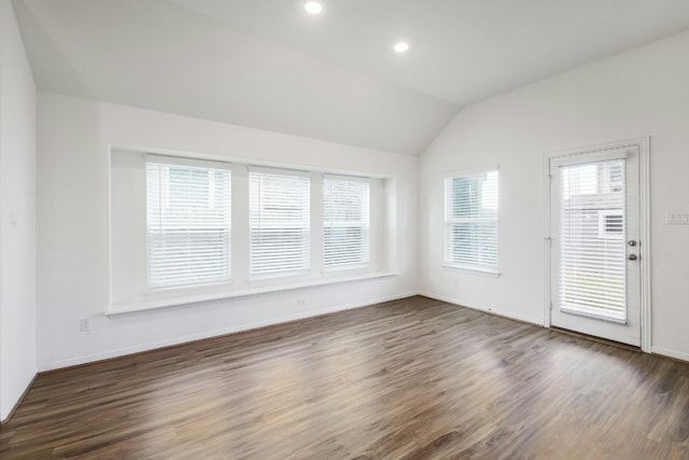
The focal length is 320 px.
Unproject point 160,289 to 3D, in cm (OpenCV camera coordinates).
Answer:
(-214, 69, 367)

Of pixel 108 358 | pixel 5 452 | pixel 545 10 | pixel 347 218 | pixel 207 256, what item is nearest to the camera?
pixel 5 452

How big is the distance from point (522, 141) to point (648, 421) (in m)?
3.29

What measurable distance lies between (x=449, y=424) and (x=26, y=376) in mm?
3335

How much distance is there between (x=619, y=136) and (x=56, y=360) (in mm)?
6082

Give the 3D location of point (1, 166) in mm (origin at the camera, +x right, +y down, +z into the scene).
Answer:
(-2266, -420, 2084)

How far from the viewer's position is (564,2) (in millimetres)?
2572

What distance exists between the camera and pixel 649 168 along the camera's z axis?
126 inches

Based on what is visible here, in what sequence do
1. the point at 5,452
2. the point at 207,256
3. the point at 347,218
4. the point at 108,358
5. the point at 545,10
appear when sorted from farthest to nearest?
the point at 347,218 > the point at 207,256 > the point at 108,358 > the point at 545,10 > the point at 5,452

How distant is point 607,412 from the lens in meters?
2.25

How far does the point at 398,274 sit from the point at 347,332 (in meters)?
1.95

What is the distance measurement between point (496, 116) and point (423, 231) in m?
2.18

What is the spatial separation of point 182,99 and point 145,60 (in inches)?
18.8

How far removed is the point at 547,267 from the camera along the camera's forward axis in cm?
400

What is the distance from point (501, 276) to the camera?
4535mm

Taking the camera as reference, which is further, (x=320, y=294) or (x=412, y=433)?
(x=320, y=294)

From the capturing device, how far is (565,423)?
6.96 ft

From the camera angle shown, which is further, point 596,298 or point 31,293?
point 596,298

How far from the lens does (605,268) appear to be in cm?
351

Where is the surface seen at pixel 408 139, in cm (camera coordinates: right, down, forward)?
(106, -150, 523)

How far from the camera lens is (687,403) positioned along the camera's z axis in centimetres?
234

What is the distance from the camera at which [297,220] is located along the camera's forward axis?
4.73 metres

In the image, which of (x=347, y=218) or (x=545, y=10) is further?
(x=347, y=218)
